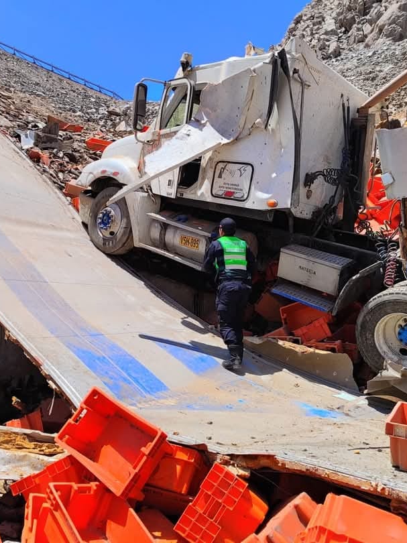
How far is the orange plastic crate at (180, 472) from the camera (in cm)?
265.4
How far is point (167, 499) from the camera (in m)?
2.699
